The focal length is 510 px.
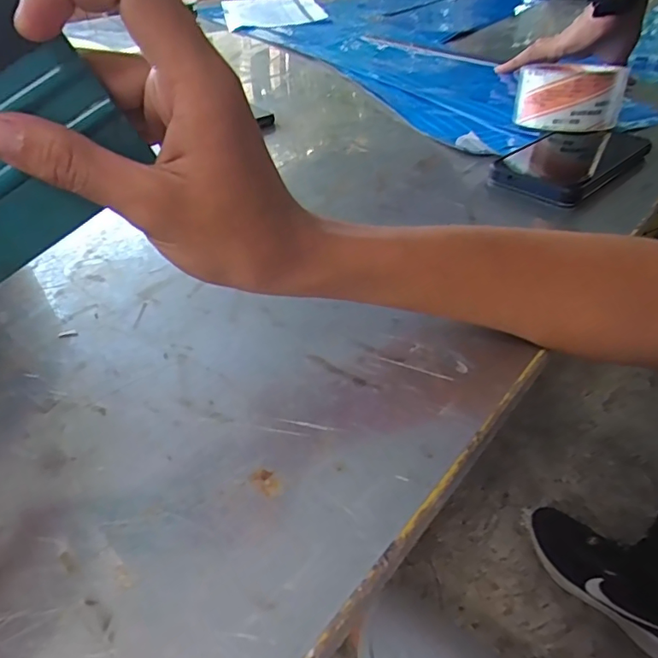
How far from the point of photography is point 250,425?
0.234 meters

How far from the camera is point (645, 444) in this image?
1.055m

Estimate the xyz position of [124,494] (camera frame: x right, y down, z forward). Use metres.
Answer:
(-0.084, 0.068, 0.207)

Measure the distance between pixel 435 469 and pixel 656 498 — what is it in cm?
103.0

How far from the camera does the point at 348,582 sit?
0.181m

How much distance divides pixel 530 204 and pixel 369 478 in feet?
0.993

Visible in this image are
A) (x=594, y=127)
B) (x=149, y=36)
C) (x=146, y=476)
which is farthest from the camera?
(x=594, y=127)

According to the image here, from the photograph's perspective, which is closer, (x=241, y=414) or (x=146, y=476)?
(x=146, y=476)

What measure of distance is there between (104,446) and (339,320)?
14.0 centimetres

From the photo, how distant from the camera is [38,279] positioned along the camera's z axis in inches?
13.06

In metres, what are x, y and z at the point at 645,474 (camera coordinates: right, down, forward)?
(0.643, 0.296, 1.026)

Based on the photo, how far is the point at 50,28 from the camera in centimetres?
15.4

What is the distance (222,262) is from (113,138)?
5.9 centimetres

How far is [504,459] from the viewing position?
1036 millimetres

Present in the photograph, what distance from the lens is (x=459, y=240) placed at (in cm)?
24.0

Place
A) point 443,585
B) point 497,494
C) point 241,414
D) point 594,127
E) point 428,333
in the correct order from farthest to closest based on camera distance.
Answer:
point 497,494, point 443,585, point 594,127, point 428,333, point 241,414

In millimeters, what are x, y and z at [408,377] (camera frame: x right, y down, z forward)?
(40, 25, 257)

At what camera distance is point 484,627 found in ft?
2.749

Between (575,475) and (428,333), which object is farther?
(575,475)

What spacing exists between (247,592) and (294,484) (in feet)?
0.149

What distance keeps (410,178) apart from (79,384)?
0.322 meters

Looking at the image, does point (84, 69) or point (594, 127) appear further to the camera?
point (594, 127)

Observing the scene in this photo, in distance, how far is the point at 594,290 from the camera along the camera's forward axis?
0.255 metres
